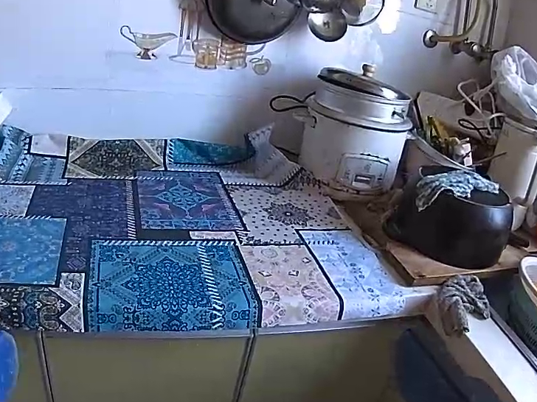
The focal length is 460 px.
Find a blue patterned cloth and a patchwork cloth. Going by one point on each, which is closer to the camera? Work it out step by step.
Blue patterned cloth: pixel (150, 287), depth: about 64.9 cm
Patchwork cloth: pixel (92, 234), depth: about 75.8 cm
Depths: 64.9 < 75.8
Answer: blue patterned cloth
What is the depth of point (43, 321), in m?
0.59
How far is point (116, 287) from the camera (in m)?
0.64
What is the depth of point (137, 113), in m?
1.05
